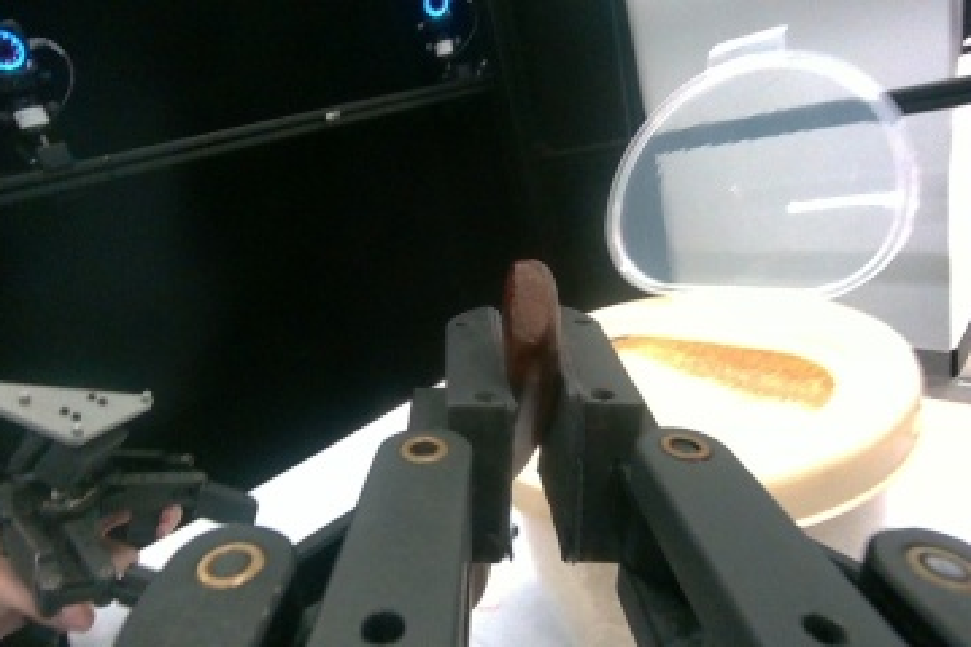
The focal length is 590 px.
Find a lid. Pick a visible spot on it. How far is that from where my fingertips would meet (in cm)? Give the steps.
Where the fingertips would meet: at (512, 357), depth: about 11.2 cm
Lid: at (767, 190), depth: about 30.6 cm
Ahead = object depth - fingertip depth = 30.6 - 11.2 = 19.4 cm
Right of the fingertips: about 14.9 cm
Down from the fingertips: about -7.6 cm
Distance = sqrt(ahead^2 + right^2 + down^2) = sqrt(19.4^2 + 14.9^2 + (-7.6)^2) = 25.6 cm
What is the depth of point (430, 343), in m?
1.534
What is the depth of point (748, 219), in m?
0.314
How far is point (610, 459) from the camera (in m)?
0.077
